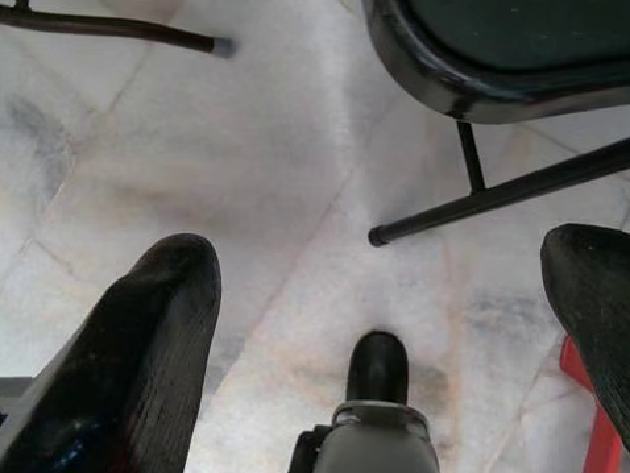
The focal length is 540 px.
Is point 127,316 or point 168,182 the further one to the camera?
point 168,182

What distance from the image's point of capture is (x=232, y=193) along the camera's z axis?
685 millimetres

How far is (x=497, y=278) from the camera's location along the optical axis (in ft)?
2.108

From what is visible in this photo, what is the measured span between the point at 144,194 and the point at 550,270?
65.6cm

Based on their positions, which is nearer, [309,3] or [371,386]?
[371,386]

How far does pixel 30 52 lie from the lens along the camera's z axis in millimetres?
733

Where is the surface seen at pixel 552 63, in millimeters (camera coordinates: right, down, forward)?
(112, -81, 245)

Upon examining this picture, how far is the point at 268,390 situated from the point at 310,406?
0.180 ft

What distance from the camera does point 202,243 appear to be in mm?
98

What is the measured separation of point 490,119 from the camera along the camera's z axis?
0.276 metres

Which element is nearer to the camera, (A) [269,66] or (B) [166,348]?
(B) [166,348]

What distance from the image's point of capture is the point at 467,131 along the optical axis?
1.618 feet

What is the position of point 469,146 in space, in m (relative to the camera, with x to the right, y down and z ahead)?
(0.145, -0.084, 0.493)

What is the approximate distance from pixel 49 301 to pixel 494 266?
22.35 inches

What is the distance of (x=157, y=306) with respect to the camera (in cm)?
7.1

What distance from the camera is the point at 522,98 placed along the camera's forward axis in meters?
0.251

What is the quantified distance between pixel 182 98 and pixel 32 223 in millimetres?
259
